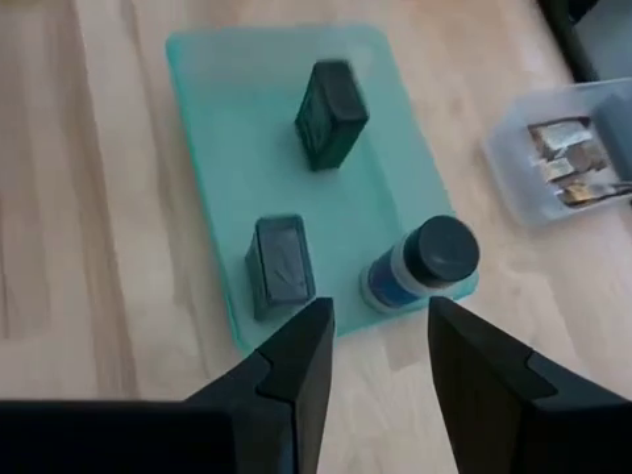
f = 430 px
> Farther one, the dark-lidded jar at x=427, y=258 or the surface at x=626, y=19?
That's the surface at x=626, y=19.
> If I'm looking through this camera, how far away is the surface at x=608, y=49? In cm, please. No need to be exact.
Its depth is about 195 centimetres.
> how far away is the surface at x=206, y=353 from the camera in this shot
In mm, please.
I'd estimate 320 millimetres.
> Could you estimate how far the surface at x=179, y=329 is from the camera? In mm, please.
It's 321 millimetres away.
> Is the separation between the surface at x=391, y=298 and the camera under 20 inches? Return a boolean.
true
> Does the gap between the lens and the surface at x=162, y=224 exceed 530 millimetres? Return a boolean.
false
